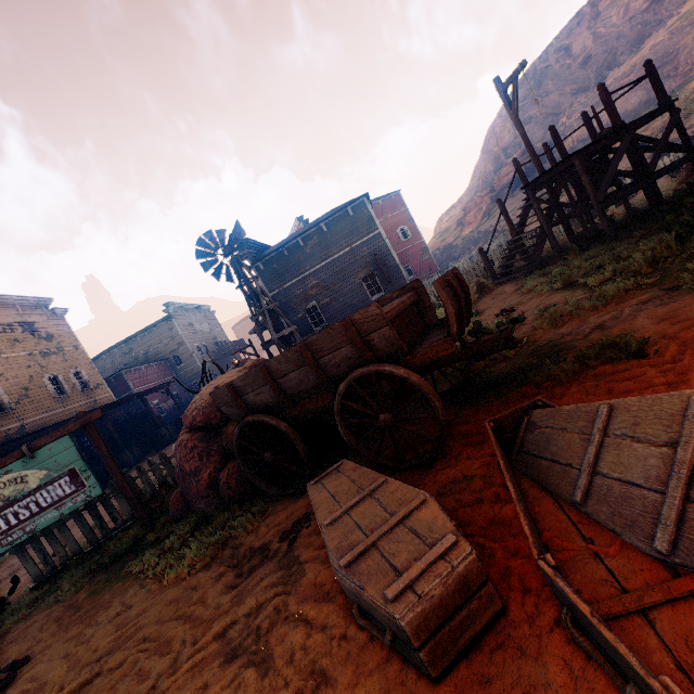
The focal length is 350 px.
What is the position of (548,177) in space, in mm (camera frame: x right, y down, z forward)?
(5335, -4501, 9203)

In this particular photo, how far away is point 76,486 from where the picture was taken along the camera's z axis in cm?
571

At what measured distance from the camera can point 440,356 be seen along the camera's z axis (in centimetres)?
319

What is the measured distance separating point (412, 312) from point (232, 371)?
352 centimetres

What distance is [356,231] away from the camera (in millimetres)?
20391

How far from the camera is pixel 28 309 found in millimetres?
23000

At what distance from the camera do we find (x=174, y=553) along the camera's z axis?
416 centimetres

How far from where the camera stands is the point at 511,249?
11.8 m

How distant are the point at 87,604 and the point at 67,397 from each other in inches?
912

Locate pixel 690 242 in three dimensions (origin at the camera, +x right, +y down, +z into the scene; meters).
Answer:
(5.54, -1.69, 5.61)

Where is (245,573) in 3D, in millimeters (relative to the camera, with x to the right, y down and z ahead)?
(-956, 2132, 3271)

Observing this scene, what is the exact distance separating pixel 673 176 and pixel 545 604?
18.3 meters

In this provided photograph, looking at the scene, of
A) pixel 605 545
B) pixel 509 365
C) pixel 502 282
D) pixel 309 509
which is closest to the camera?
pixel 605 545

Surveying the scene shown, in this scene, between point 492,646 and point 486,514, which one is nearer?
point 492,646

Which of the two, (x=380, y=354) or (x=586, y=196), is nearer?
(x=380, y=354)

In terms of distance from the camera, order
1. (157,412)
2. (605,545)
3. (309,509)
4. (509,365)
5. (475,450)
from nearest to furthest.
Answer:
(605,545) < (475,450) < (309,509) < (509,365) < (157,412)

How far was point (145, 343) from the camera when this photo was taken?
3997 cm

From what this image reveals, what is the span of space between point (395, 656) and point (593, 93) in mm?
67555

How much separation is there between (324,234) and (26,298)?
2021 cm

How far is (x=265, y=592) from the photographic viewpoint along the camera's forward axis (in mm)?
2697

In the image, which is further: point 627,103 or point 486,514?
point 627,103

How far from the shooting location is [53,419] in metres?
20.6

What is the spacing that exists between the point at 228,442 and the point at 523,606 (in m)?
4.45
